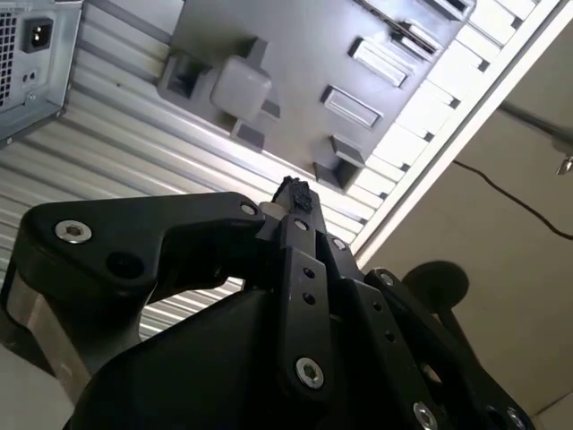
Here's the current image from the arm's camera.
Could you estimate how far point (50, 137) is from the camera?
(A) 36cm
(B) 74cm
(C) 17cm
-> A
Could you estimate how far point (45, 40) is from the camera?
(A) 57cm
(B) 113cm
(C) 28cm
-> C
Could you estimate how far point (534, 302) is from the camera?
(A) 330cm
(B) 166cm
(C) 83cm
-> B
Could you estimate how far point (474, 332) is from the camera?
(A) 323cm
(B) 176cm
-> B
